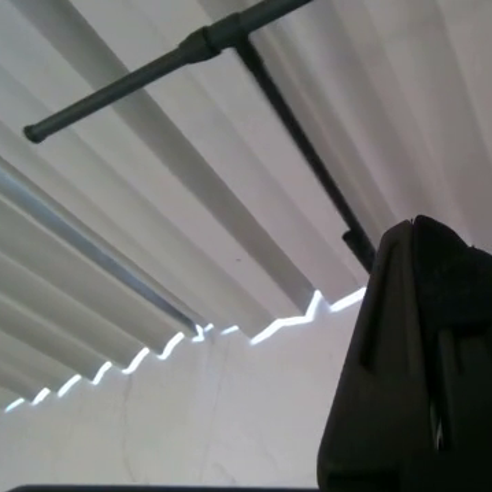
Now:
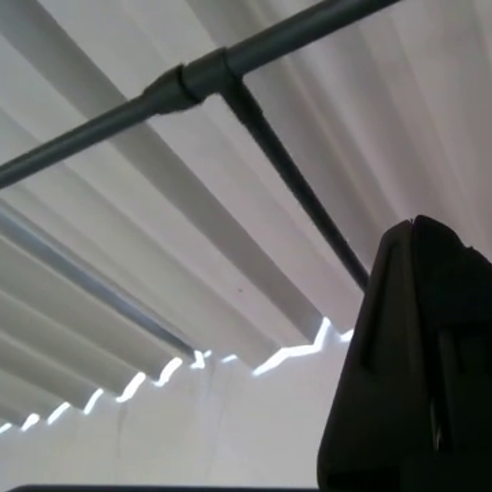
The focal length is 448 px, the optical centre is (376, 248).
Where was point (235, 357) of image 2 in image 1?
[234, 328]
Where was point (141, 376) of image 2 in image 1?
[146, 349]
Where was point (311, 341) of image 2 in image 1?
[303, 313]
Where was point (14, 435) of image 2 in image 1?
[25, 410]
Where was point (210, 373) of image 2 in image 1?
[210, 345]
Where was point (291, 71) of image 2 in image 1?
[279, 53]
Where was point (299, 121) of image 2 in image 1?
[290, 99]
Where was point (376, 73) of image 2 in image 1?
[354, 55]
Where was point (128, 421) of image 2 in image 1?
[133, 394]
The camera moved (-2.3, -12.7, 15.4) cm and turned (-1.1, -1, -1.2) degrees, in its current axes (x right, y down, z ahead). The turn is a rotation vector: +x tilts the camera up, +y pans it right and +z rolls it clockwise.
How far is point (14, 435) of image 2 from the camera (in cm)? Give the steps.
In image 1: (25, 410)
Lens distortion: too large to triangulate
Depth by eye ≈ 189.6 cm
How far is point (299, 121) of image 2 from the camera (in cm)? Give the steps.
In image 1: (290, 99)
Lens distortion: small
With the camera's turn undone = (290, 99) rotated by (1.1, 1, 1.2) degrees = (301, 88)
Shift in y = 88 - 121 = -33 px
Pixels from centre = 88 - 248 = -160 px
Depth = (focal length × move down - pixels from centre × move ahead) / shift = (448 × (-12.7) - (-160) × 15.4) / (-33) = (-5689.6 - (-2464)) / (-33) = -3225.6 / (-33) = 97.7 cm
